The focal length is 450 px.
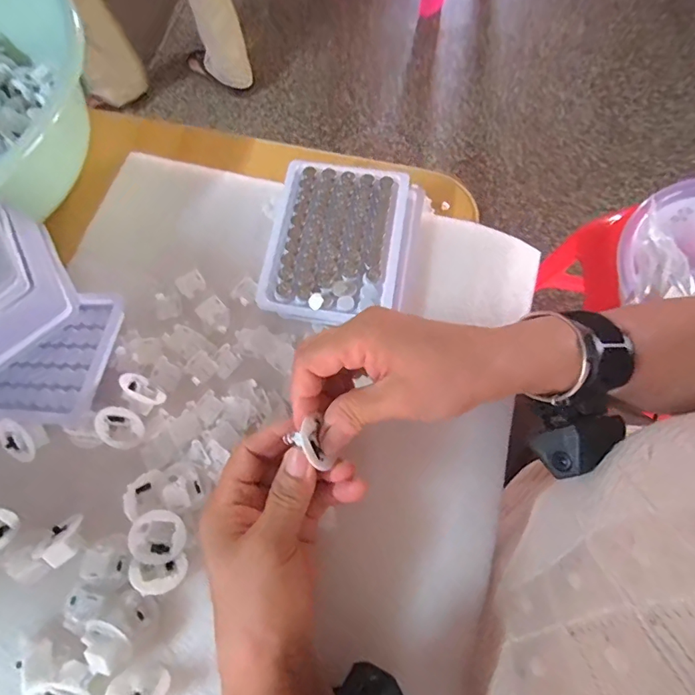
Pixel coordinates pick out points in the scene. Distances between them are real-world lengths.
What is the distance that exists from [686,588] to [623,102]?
5.398 ft

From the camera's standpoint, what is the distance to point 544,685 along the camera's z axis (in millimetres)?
209

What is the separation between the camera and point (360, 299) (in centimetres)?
33.1

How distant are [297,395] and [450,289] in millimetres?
164

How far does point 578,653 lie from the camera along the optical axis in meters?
0.208

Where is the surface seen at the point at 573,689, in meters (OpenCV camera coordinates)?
(0.099, 0.150, 0.198)

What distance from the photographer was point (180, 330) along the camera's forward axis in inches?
13.57

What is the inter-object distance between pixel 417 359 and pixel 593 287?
58.0 centimetres

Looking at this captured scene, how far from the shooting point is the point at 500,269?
1.207ft

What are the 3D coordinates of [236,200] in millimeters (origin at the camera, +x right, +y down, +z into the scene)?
(-94, -124, 381)

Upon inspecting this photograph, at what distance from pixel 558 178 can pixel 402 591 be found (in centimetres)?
129.4

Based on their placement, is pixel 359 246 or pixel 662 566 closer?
pixel 662 566

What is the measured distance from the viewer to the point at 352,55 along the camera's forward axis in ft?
4.812

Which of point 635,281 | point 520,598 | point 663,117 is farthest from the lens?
point 663,117

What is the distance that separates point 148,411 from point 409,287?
0.691 ft

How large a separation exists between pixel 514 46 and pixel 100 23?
4.078ft

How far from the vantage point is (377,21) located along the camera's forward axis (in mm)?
1511

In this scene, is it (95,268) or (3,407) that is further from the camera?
(95,268)

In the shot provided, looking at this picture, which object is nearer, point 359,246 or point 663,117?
point 359,246

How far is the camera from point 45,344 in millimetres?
331

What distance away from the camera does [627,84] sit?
1.421m

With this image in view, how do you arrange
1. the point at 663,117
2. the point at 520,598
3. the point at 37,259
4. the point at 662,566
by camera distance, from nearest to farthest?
1. the point at 662,566
2. the point at 520,598
3. the point at 37,259
4. the point at 663,117

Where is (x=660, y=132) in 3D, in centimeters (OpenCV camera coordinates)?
(91.2, -62.6, 131.6)
